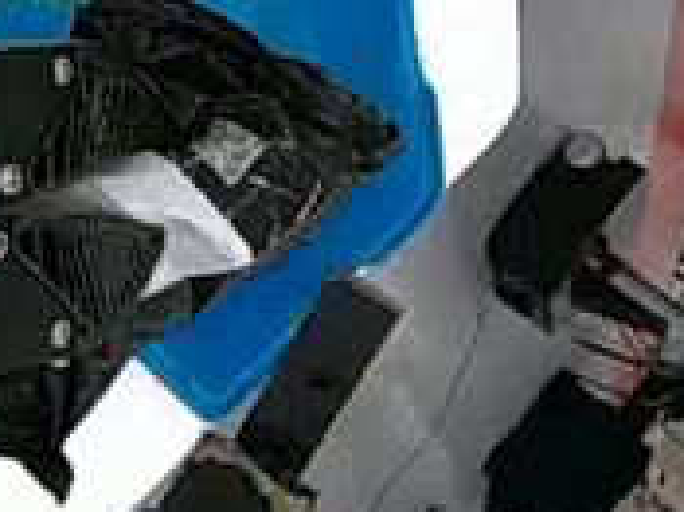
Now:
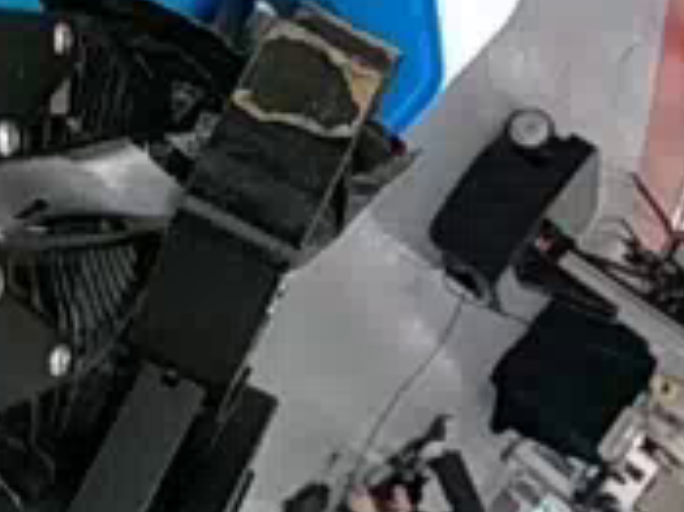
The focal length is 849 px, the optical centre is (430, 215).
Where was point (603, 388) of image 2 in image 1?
[600, 475]
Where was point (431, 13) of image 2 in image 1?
[434, 133]
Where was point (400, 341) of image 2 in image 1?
[393, 428]
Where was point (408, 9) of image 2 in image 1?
[411, 130]
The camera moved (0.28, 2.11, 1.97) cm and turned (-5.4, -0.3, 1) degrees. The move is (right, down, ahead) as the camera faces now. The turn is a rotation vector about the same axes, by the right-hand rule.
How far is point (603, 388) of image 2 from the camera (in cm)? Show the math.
Match in image 1: (600, 475)
Lens distortion: small
Without the rotation = (600, 475) rotated by (5.4, 0.3, -1) degrees = (604, 387)
Disparity in x = 604 - 603 = 1 px, too small to triangulate
Depth by eye: about 463.5 cm
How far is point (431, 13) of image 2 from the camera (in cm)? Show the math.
Match in image 1: (434, 133)
Lens distortion: small
Without the rotation = (434, 133) rotated by (5.4, 0.3, -1) degrees = (436, 51)
Disparity in y = 51 - 13 = 38 px
Pixels from centre = 51 - 215 = -164 px
Depth = (focal length * move down - pixels from centre * move ahead) / disparity = (849 * 2.11 - (-164) * 1.97) / 38 = (1791.39 - (-323.08)) / 38 = 2114.47 / 38 = 55.6 cm
